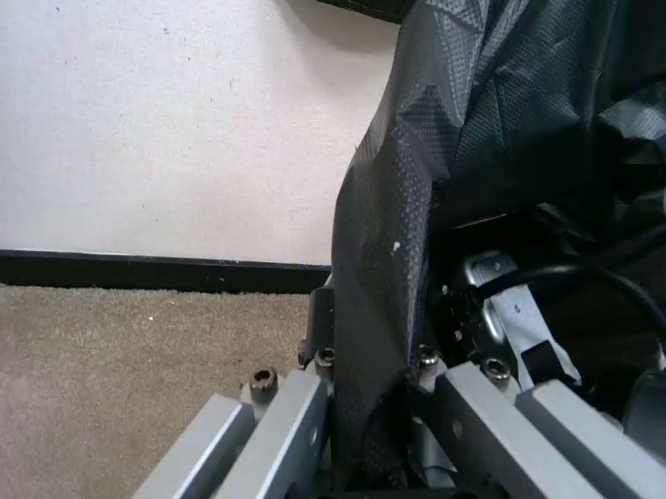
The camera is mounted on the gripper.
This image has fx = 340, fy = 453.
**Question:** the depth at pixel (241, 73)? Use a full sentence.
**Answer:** The distance between the camera and pixel (241, 73) comes out to 44.0 centimeters.

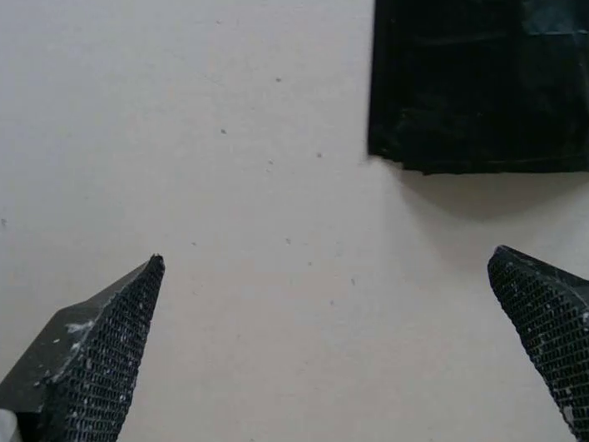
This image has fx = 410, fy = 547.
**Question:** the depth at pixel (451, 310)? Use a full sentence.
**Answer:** The distance between the camera and pixel (451, 310) comes out to 48.1 centimeters.

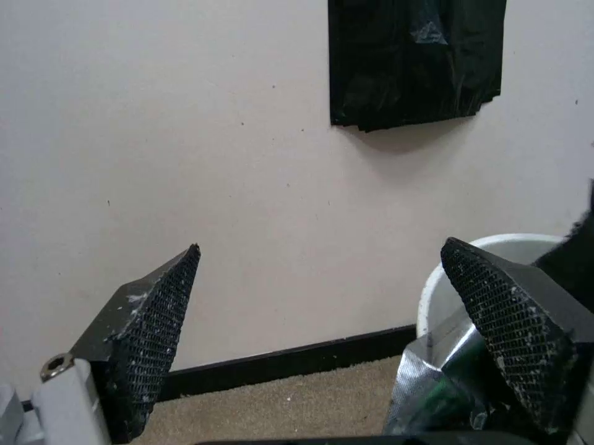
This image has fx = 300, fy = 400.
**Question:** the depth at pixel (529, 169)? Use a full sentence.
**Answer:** The distance between the camera and pixel (529, 169) comes out to 59.5 centimeters.

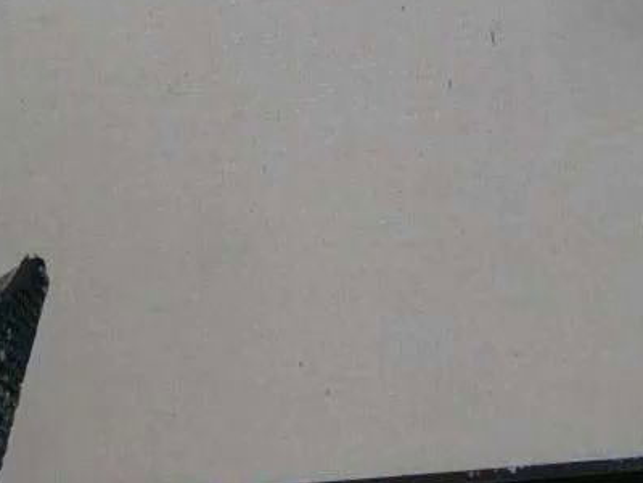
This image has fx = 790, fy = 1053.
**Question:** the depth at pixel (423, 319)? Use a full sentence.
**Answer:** The distance between the camera and pixel (423, 319) comes out to 51.6 centimeters.

